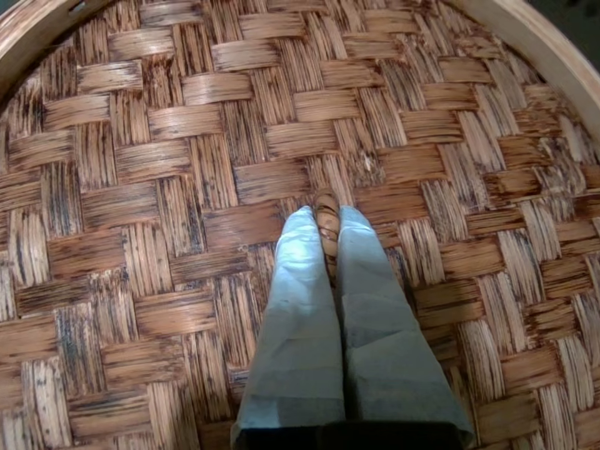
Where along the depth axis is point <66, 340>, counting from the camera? 139 mm
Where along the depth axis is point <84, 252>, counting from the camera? 144 mm
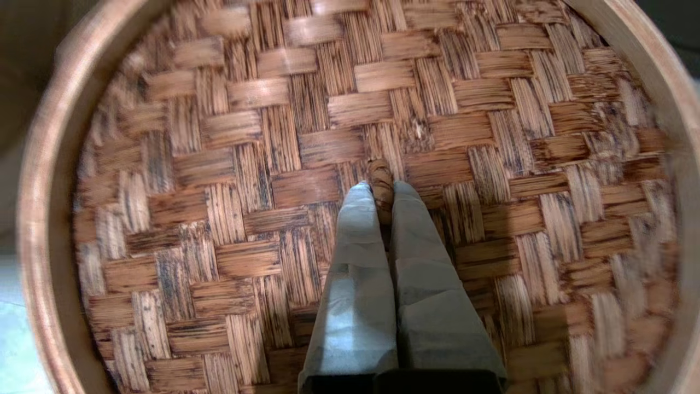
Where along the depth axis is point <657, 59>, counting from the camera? 144 mm
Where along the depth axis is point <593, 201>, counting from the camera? 141 mm
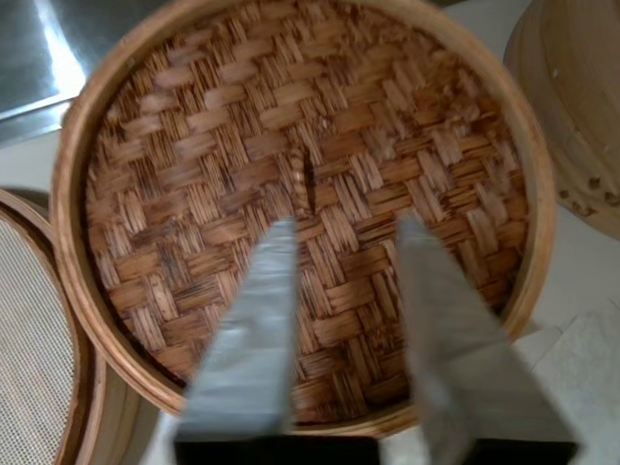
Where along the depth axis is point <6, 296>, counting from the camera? 289 mm
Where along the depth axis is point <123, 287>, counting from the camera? 223 mm
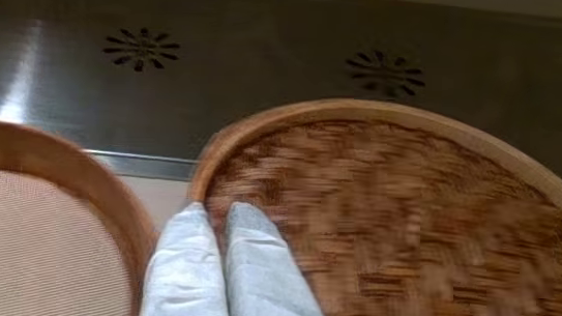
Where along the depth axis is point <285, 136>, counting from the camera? 470 mm
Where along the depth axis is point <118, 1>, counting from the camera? 778 mm
